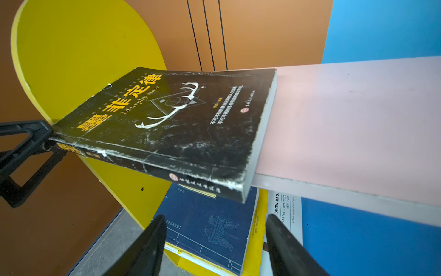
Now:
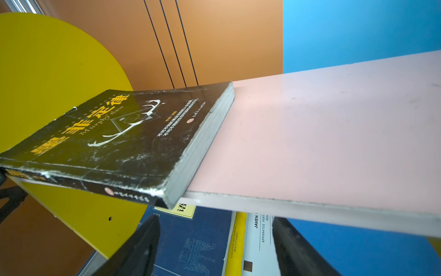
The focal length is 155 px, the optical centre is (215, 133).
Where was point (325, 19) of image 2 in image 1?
[384, 2]
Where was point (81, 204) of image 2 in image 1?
[121, 173]
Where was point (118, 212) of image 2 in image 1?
[149, 184]
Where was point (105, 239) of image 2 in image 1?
[138, 206]
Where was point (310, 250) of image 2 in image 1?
on the gripper
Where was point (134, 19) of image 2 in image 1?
out of view
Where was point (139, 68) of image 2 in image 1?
[169, 46]
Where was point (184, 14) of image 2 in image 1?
out of view
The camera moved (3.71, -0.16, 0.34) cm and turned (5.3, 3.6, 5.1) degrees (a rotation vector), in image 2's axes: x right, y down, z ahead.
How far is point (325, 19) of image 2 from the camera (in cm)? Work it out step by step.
Same point in image 1: (384, 2)
Lens distortion: small, but non-square pixels can throw off triangulation
Estimated depth: about 26.8 cm
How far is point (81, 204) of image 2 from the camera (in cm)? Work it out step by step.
Same point in image 1: (121, 173)
Lens distortion: small, but non-square pixels can throw off triangulation
Estimated depth: about 22.2 cm
